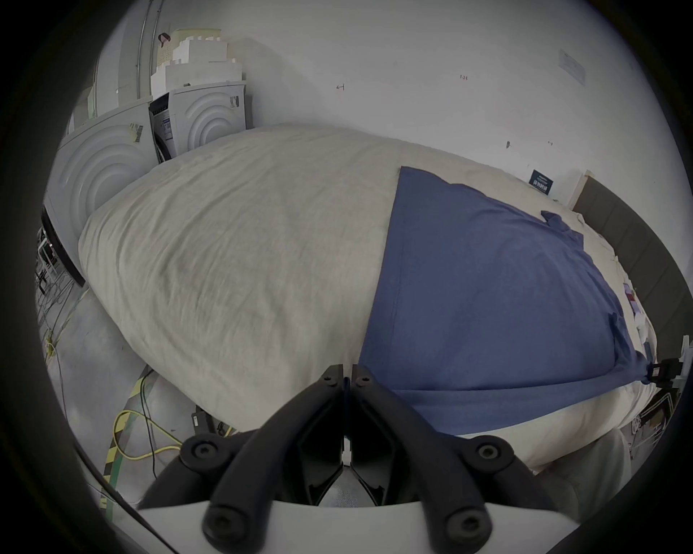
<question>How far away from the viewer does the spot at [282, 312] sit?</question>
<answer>around 16.0 cm</answer>
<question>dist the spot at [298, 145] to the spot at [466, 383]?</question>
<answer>around 67.2 cm</answer>
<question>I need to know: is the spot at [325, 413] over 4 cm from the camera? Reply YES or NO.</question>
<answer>YES</answer>
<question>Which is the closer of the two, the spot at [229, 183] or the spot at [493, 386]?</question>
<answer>the spot at [493, 386]</answer>
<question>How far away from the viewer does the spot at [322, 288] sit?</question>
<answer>around 18.0 cm</answer>
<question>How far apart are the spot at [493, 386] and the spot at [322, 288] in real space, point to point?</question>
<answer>around 17.4 cm</answer>
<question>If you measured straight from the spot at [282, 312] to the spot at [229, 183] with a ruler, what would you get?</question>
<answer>around 31.5 cm</answer>
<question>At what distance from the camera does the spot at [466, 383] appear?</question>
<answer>around 13.0 cm</answer>
